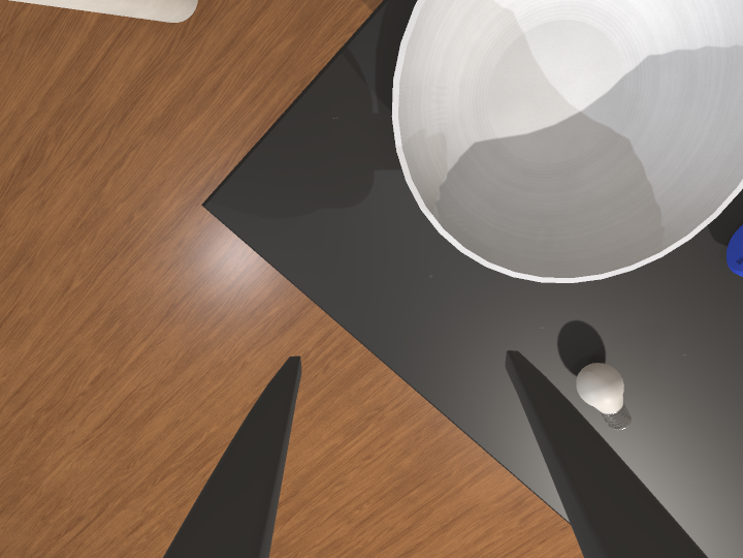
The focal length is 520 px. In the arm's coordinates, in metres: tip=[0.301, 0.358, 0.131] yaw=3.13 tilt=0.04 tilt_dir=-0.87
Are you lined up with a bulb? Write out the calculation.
Bulb: at (605, 394)
Where the gripper would land: (391, 210)
Gap right in the picture ≈ 0.137 m
Gap up in the picture ≈ -0.116 m
Picture right, in the arm's axes = (cos(yaw), sin(yaw)) = (cos(3.13), sin(3.13)) = (-1.000, 0.012)
Picture up, in the arm's axes = (-sin(yaw), cos(yaw)) = (-0.012, -1.000)
Move = gap right × picture right + gap up × picture up = 0.137 × (-1.000, 0.012) + (-0.116) × (-0.012, -1.000) = (-0.136, 0.118) m
Target = tip + move = (0.301, 0.358) + (-0.136, 0.118) = (0.165, 0.476) m
Length of the move = √((-0.136)² + 0.118²) = 0.180 m
Lined up (within 0.02 m)? 0.180 ≥ 0.02, so no
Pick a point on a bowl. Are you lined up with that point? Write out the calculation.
Bowl: at (571, 128)
Where the gripper would land: (391, 210)
Gap right in the picture ≈ 0.102 m
Gap up in the picture ≈ 0.047 m
Picture right, in the arm's axes = (cos(yaw), sin(yaw)) = (cos(3.13), sin(3.13)) = (-1.000, 0.012)
Picture up, in the arm's axes = (-sin(yaw), cos(yaw)) = (-0.012, -1.000)
Move = gap right × picture right + gap up × picture up = 0.102 × (-1.000, 0.012) + 0.047 × (-0.012, -1.000) = (-0.103, -0.046) m
Target = tip + move = (0.301, 0.358) + (-0.103, -0.046) = (0.198, 0.312) m
Length of the move = √((-0.103)² + (-0.046)²) = 0.113 m
Lined up (within 0.02 m)? 0.113 ≥ 0.02, so no
